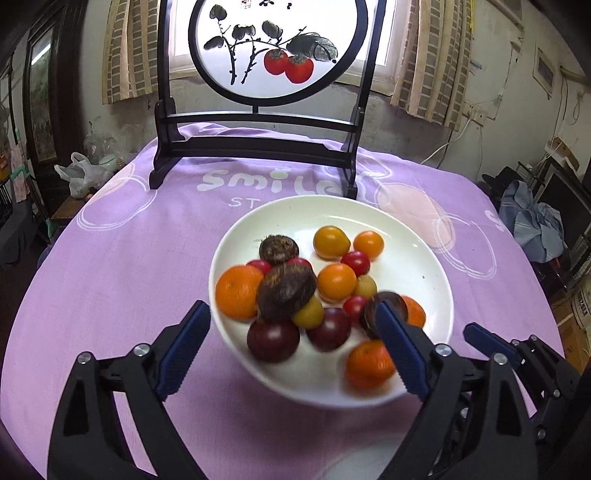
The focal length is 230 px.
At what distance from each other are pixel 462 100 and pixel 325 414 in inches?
41.97

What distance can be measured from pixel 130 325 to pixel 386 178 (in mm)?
470

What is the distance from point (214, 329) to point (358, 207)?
23.2 cm

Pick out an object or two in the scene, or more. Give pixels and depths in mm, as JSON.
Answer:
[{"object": "purple-clothed counter", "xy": [111, 266], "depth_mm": 210}, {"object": "dark brown chestnut-like fruit", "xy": [286, 292], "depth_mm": 145}, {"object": "large orange", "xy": [236, 292], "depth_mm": 165}, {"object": "white plate", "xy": [414, 239], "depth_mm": 262}]

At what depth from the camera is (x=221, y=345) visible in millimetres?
180

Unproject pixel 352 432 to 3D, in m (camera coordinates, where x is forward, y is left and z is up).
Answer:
(0.134, -0.050, -0.156)

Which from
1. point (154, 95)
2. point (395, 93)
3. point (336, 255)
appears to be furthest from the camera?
point (154, 95)

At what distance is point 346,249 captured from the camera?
242mm

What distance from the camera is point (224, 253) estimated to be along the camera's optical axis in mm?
219

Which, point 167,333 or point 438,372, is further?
point 167,333

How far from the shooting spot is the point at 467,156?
87.2cm

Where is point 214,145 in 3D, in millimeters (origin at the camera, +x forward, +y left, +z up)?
(365, 140, 176)

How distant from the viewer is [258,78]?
11.09 inches

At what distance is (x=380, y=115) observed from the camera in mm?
836

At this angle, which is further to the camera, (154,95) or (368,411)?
(154,95)

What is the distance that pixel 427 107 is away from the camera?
0.604m

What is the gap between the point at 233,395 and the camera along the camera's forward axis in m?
0.151

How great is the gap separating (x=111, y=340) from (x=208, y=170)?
1.049 ft
